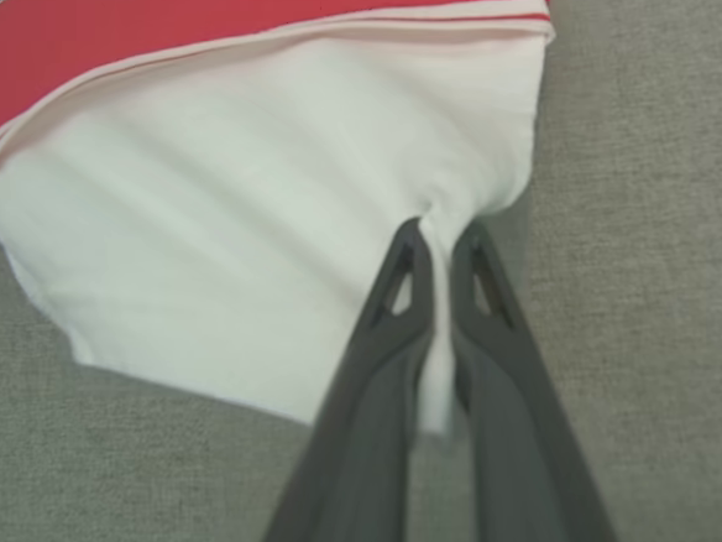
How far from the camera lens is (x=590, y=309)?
16.3 cm

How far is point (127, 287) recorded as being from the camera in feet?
0.573

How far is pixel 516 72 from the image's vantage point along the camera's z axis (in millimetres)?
164

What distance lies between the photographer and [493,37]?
170 mm

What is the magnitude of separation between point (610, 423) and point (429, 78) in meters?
0.107

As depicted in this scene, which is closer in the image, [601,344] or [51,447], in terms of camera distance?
[601,344]

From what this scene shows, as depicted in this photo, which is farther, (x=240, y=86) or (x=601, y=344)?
(x=240, y=86)

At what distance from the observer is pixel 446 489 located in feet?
0.523

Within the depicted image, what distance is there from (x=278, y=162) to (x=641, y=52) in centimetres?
11.4

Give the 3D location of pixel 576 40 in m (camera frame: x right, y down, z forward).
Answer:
(0.067, -0.072, 0.177)

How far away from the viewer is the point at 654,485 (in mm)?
153

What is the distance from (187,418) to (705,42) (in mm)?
194

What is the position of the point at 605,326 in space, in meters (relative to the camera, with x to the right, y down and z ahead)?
(0.067, 0.015, 0.161)

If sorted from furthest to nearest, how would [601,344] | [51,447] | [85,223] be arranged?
[51,447]
[85,223]
[601,344]

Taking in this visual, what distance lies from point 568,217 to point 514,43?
0.175ft

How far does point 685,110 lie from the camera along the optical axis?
0.163 meters

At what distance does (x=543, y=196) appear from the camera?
6.75 inches

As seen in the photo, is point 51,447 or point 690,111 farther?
point 51,447

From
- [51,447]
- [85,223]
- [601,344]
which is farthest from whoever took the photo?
[51,447]

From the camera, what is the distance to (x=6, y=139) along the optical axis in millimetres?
196

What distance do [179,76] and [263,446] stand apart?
0.115 meters

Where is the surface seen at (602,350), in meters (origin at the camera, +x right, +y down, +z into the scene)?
(0.066, 0.022, 0.161)

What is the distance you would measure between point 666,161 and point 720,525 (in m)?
0.097
